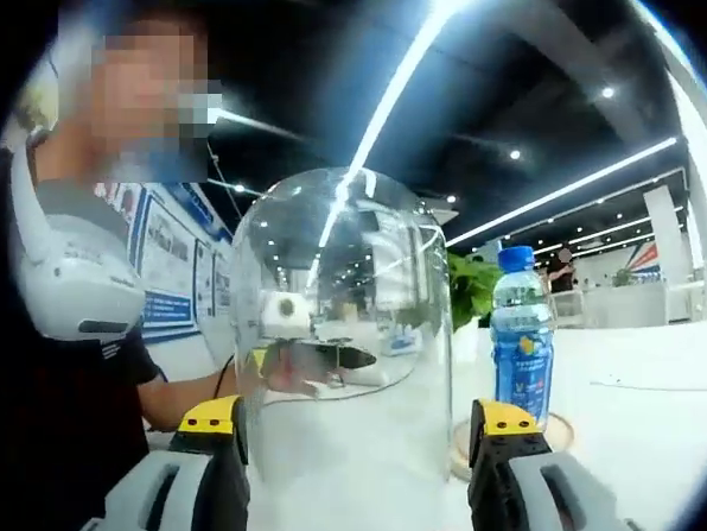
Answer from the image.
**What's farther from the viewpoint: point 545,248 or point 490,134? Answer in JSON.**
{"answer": "point 545,248"}

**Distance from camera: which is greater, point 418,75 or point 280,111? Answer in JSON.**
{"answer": "point 280,111"}

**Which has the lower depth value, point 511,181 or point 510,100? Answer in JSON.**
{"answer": "point 510,100"}

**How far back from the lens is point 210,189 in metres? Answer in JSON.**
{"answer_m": 3.17}

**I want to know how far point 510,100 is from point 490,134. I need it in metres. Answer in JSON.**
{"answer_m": 0.58}

